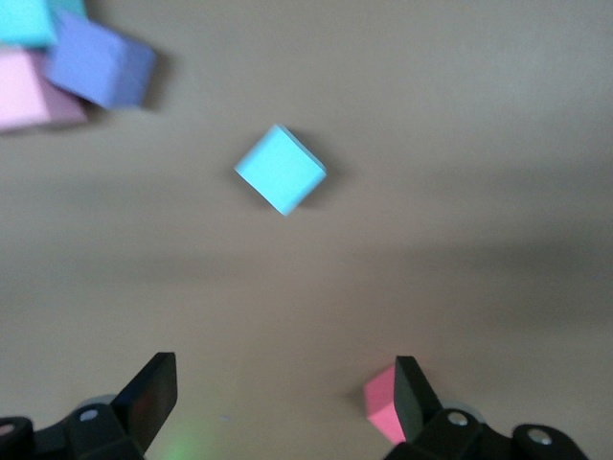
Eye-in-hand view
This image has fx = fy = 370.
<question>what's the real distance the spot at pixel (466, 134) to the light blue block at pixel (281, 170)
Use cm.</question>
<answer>20.2</answer>
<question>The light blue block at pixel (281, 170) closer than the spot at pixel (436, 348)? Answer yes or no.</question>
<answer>yes</answer>
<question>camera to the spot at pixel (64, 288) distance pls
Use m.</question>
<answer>0.461</answer>
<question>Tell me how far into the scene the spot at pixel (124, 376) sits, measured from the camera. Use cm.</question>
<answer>49.4</answer>
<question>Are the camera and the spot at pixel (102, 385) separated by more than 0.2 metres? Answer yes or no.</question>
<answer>yes</answer>
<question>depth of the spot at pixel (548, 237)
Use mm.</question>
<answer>417</answer>
